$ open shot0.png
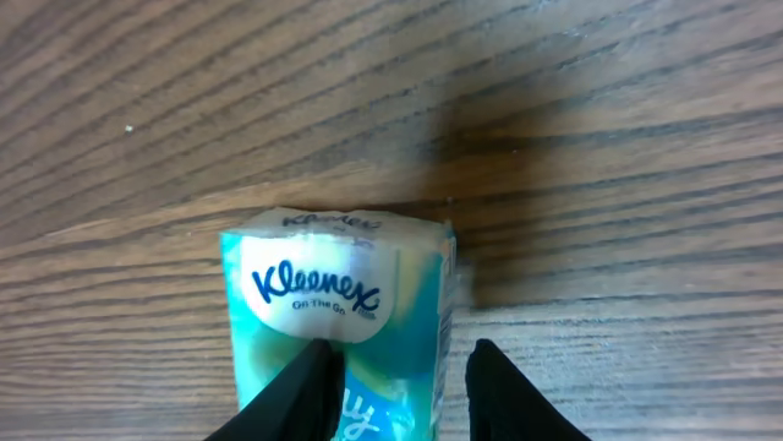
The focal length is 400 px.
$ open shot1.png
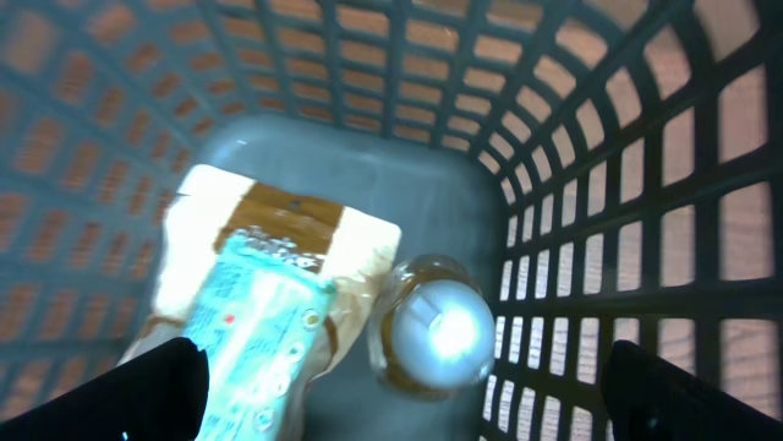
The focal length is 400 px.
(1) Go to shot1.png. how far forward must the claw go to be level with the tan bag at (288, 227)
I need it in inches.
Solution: 6.7
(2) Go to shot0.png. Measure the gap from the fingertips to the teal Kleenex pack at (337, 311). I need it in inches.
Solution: 0.8
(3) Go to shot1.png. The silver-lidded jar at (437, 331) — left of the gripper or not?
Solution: nope
